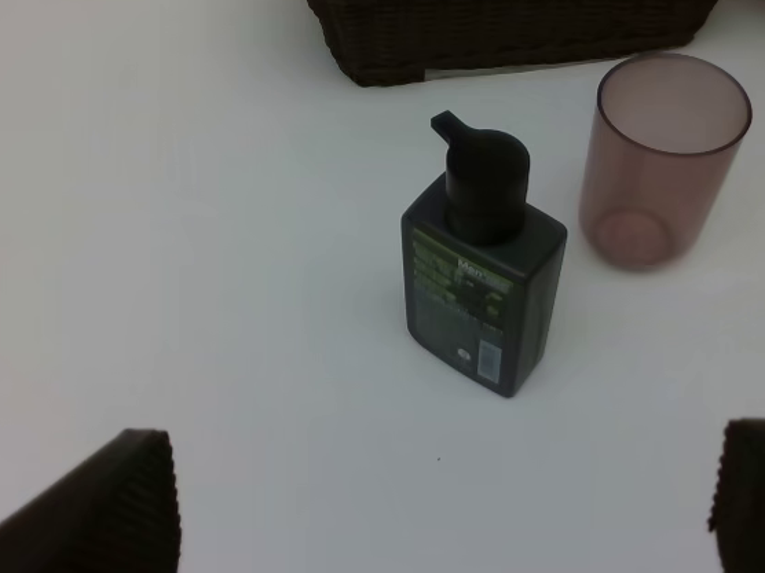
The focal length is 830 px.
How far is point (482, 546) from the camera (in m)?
0.36
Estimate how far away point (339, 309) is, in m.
0.44
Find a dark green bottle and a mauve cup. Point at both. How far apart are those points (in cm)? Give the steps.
Dark green bottle: at (483, 272), depth ≈ 32.8 cm
Mauve cup: at (661, 160), depth ≈ 36.3 cm
Gap in the image plane ≈ 9.3 cm
Depth gap = 36.3 - 32.8 = 3.5 cm
Total distance = √(gap in the image plane² + depth gap²) = √(9.3² + 3.5²) = 9.9 cm
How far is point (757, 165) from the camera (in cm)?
48.9
